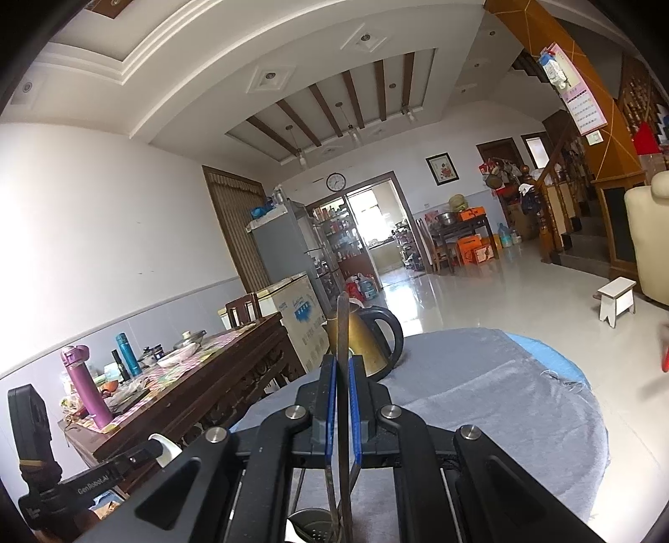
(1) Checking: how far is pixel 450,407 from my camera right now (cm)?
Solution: 42.5 centimeters
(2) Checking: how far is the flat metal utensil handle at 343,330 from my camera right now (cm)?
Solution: 12.1 centimeters
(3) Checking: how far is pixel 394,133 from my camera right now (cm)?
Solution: 404.8 centimeters
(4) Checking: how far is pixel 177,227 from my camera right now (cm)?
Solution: 192.7 centimeters
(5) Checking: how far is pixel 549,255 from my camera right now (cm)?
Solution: 232.4 centimeters
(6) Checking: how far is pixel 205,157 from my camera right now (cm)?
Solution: 250.2 centimeters
